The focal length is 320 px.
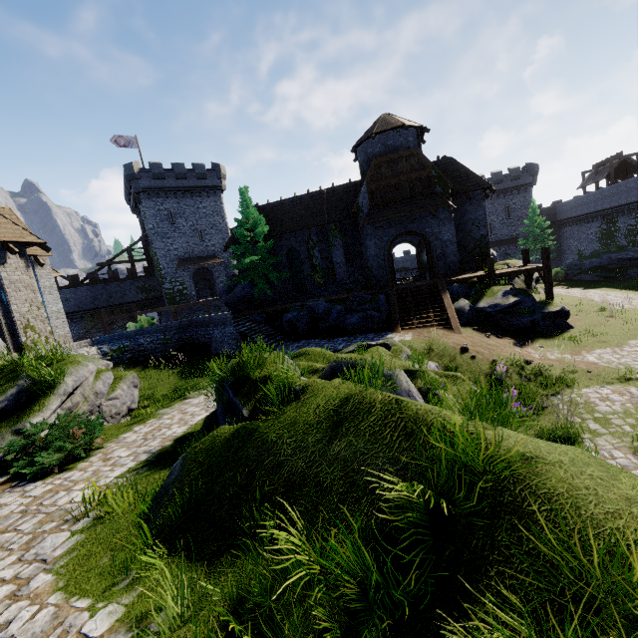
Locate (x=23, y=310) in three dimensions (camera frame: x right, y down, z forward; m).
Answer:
(-13.62, -0.39, 14.70)

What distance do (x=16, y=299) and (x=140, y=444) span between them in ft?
39.4

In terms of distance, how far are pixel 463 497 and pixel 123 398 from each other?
37.9ft

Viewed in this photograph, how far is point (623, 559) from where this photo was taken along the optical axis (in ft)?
7.93

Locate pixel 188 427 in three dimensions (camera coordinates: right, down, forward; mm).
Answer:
(-3530, 2935, 8656)

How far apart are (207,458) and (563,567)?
432cm

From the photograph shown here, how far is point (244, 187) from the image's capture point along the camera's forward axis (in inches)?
1001

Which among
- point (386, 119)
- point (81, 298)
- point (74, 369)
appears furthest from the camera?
point (81, 298)

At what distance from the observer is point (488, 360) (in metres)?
14.1

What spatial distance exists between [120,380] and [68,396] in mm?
2252

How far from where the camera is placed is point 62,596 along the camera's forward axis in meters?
3.64

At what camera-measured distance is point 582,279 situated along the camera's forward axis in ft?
120

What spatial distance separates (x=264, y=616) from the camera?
114 inches

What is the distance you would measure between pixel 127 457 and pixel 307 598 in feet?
20.1

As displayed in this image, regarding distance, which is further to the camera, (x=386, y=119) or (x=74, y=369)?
(x=386, y=119)

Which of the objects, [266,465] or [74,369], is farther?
[74,369]

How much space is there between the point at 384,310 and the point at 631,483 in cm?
1687

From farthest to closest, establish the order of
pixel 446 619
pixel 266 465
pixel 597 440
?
1. pixel 597 440
2. pixel 266 465
3. pixel 446 619

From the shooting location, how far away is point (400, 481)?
138 inches

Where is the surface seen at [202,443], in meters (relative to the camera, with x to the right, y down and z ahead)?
(-1.91, 2.04, 5.24)

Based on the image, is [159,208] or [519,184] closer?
[159,208]

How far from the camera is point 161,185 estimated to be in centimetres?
3884

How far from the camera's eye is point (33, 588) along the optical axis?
3.81 metres
